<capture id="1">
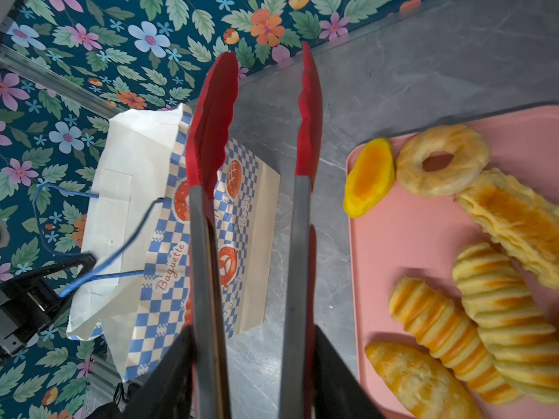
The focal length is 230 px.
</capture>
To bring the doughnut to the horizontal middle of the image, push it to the left.
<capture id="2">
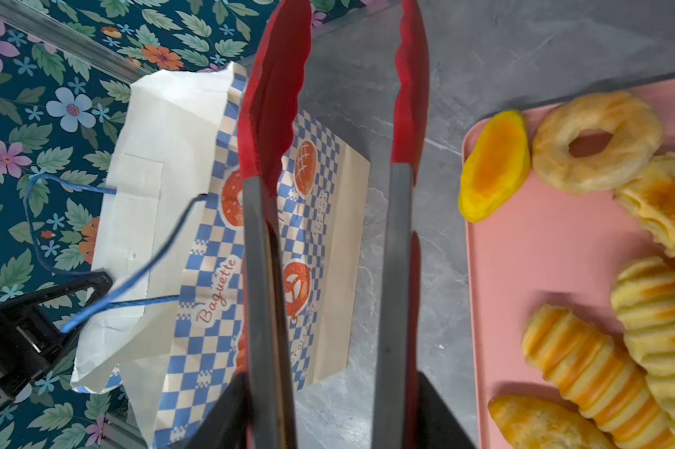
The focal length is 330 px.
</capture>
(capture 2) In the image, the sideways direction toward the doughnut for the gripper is right.
